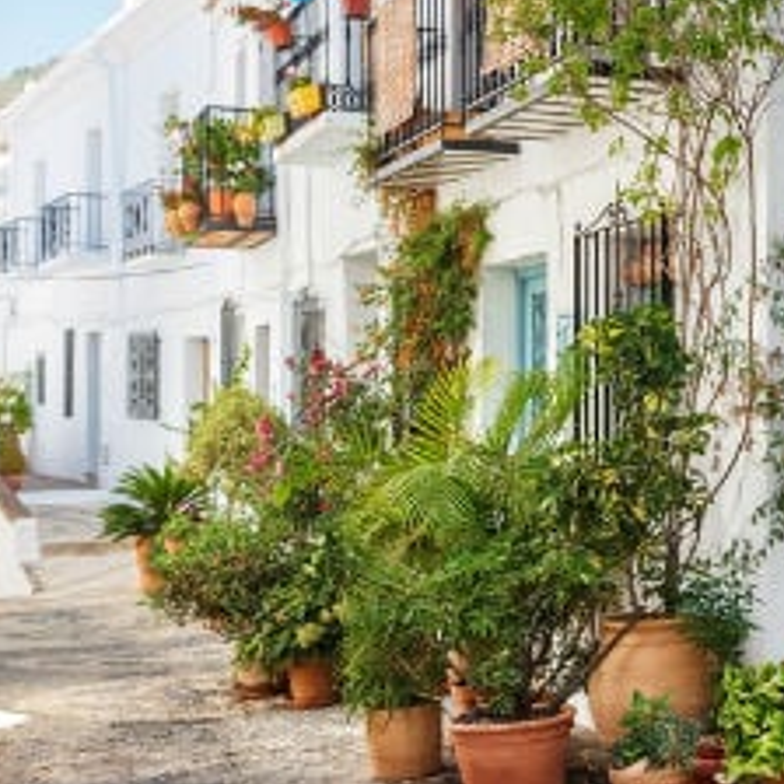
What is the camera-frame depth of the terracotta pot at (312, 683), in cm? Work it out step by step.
Opposite edges: (312, 657), (312, 709)
Real size parallel to the image plane ≈ 29.9 cm
Apparent size = 709 - 657 = 52 px
Focal length ≈ 1540 px
Depth = focal length · real size / apparent size = 1540 · 29.9 / 52 = 885.5 cm
